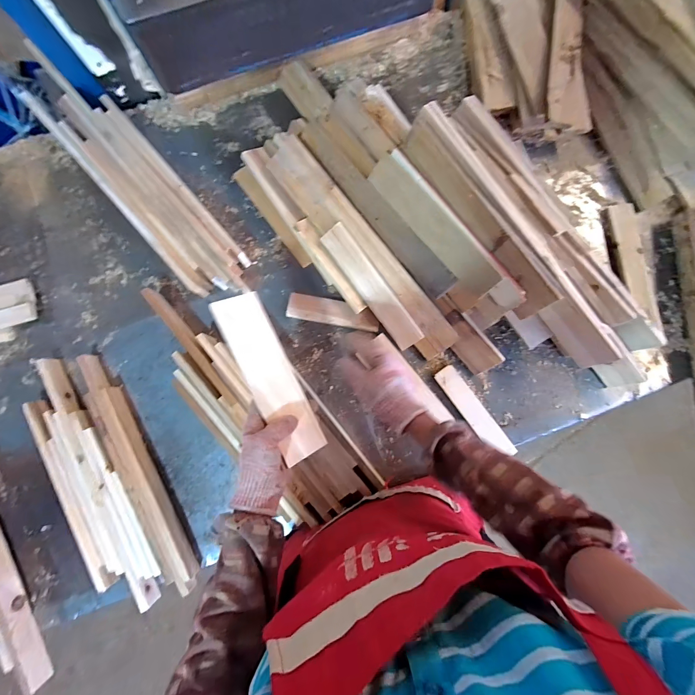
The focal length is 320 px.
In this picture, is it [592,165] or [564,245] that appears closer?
[564,245]

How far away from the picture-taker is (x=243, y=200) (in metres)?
0.707

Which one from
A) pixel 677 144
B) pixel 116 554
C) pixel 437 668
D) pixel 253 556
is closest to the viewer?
pixel 437 668

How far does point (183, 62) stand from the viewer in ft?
1.719

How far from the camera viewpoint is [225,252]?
62.7cm

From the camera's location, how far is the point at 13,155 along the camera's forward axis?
2.270 ft

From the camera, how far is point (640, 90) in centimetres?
69.8

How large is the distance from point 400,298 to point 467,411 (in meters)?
0.268

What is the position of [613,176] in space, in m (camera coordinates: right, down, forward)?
(0.607, -0.390, 0.727)

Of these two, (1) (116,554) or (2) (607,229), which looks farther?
(2) (607,229)

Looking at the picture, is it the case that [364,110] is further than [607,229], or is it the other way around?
[607,229]

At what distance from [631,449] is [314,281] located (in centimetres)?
160.0

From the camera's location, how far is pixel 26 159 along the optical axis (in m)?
0.694

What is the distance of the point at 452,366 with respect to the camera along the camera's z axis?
2.189 feet

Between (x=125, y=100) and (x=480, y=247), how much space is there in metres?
0.816

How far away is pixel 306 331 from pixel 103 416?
16.40 inches

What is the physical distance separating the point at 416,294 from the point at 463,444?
32.6 centimetres

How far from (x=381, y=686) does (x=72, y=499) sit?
2.189 feet

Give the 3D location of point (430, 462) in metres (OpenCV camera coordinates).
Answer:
(0.108, 0.149, 0.414)

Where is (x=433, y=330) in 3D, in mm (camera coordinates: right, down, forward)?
(175, -34, 645)

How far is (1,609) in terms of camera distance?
57.1 cm

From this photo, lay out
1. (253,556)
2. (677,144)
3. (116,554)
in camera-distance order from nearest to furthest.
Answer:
(253,556), (116,554), (677,144)

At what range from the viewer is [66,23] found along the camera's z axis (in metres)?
0.556
